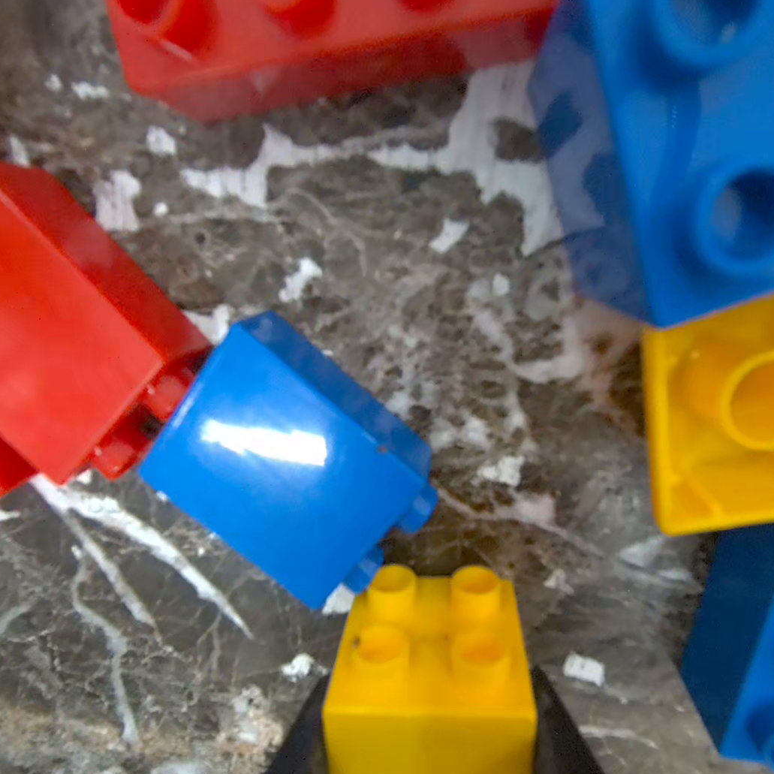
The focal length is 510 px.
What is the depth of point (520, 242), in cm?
8.5
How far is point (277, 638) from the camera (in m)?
0.112
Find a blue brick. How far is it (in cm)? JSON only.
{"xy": [284, 459], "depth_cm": 8.2}
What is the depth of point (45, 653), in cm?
11.8
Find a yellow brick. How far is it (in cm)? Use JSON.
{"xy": [429, 712], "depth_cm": 7.3}
